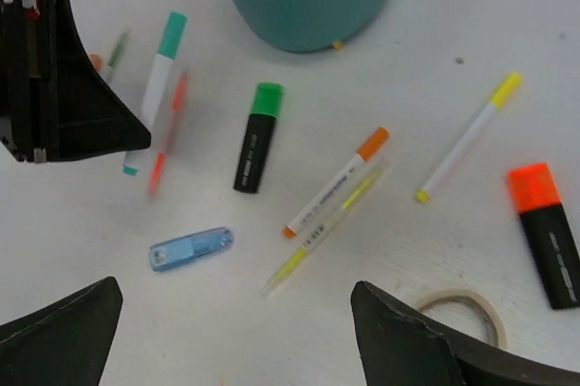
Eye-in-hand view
* **approach-axis distance from the jaw tips to the yellow cap at (502,94):** 21.5 centimeters.
* **fingertip distance (the yellow pen at (323,229)):** 21.5 centimeters.
* **L/R offset from the jaws to the yellow cap at (502,94):** Right 20.1 centimeters.
* **gripper advance to level with the orange-capped highlighter at (544,224):** 11.3 centimeters.
* **the orange-capped highlighter at (544,224) lateral position vs fingertips:** Right 21.1 centimeters.
